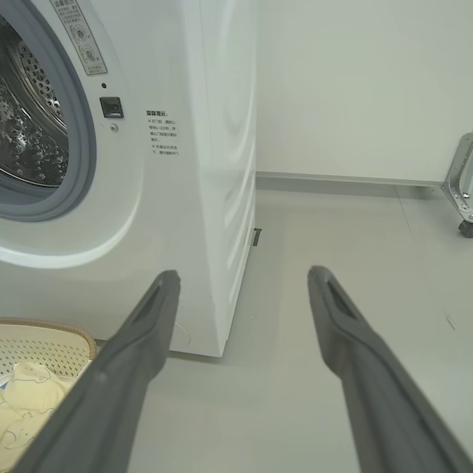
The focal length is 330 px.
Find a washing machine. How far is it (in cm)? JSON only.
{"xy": [43, 119], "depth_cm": 64.1}
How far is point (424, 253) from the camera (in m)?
0.852
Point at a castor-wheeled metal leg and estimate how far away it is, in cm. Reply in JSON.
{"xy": [472, 227], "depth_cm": 87.7}
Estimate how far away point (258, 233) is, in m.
0.930
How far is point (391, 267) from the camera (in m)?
0.814
